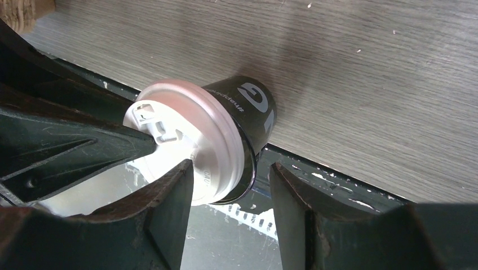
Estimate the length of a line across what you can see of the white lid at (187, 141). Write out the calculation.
Real size ≈ 8.2 cm
Endpoints: (127, 109), (242, 170)
Size in pixels = sqrt((242 - 127)^2 + (170 - 109)^2) = 130 px
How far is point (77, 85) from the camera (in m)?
0.155
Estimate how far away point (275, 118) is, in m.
0.224
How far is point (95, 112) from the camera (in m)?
0.167
